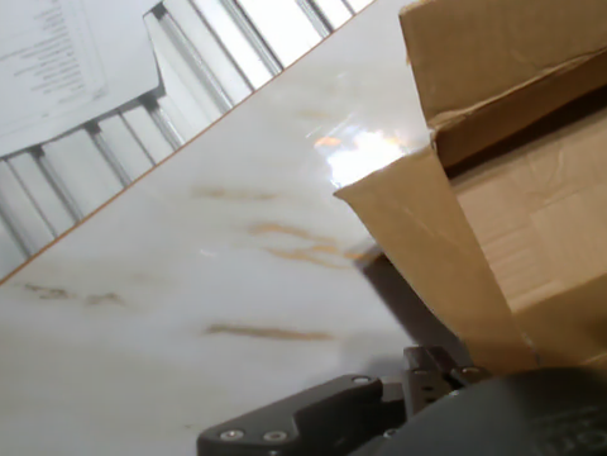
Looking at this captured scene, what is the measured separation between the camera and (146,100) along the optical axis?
0.429m

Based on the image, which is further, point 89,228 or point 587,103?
point 89,228

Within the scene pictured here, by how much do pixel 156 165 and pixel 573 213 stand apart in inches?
11.60

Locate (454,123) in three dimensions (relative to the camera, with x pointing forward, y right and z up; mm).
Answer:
(256, 68, 47)

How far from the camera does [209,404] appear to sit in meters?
0.406

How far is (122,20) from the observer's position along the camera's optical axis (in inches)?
16.94

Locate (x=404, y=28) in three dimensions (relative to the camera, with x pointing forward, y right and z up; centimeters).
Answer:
(21.7, 3.8, 7.6)

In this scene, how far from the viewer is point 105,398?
1.363 feet

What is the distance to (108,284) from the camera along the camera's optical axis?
421 mm

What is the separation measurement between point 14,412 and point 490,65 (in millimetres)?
396

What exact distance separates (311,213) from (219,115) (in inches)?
3.90

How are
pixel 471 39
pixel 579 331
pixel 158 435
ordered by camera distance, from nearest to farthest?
pixel 471 39, pixel 579 331, pixel 158 435

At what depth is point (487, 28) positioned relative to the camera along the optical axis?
22.4cm

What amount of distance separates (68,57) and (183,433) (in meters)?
0.286

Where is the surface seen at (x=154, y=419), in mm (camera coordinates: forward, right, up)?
(410, -105, -135)

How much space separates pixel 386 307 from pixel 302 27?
8.24 inches

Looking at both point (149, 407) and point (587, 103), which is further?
point (149, 407)

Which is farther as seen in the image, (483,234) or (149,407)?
(149,407)

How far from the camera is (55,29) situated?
43.7cm

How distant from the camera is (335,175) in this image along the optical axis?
0.404 m

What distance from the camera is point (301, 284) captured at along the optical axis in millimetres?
403

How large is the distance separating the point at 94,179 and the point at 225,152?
10.1 centimetres

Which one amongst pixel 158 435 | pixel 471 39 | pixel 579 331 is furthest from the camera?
pixel 158 435
